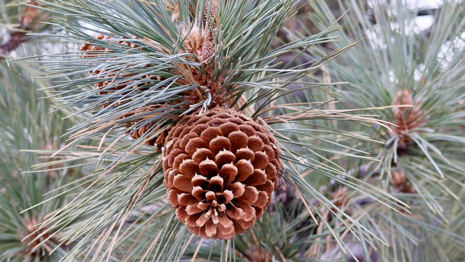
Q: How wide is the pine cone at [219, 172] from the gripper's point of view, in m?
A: That'd be about 0.092 m.
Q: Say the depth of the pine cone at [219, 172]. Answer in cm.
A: The pine cone at [219, 172] sits about 45.4 cm away.
